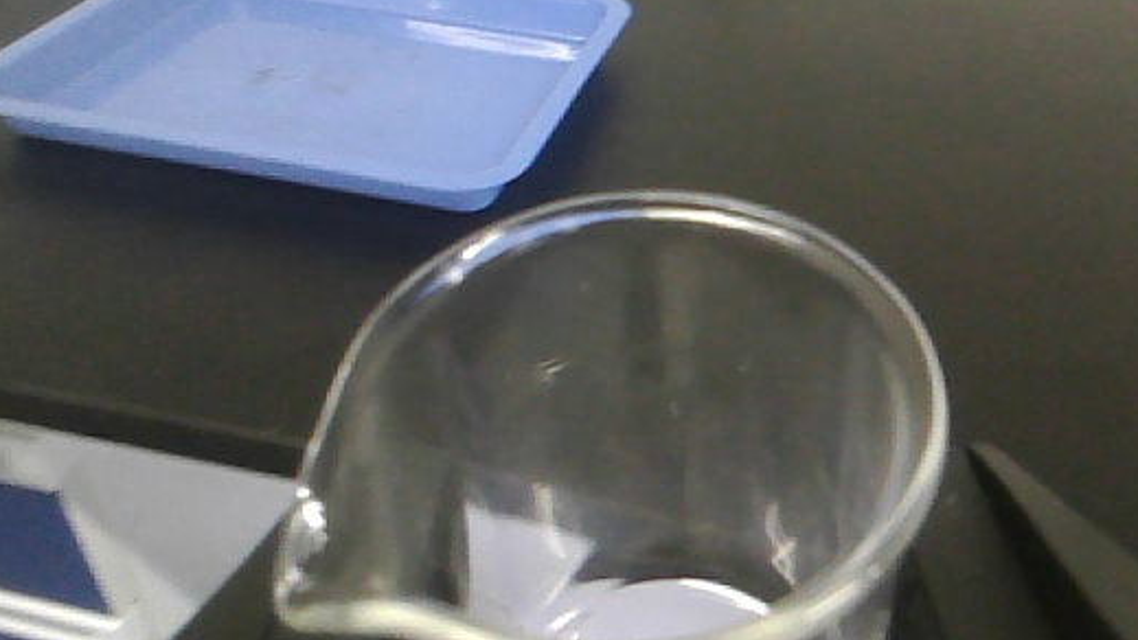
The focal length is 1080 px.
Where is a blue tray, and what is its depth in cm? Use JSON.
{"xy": [389, 77], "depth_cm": 68.3}
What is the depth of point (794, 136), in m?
0.650
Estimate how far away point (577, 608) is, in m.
0.123
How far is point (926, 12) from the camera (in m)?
0.804
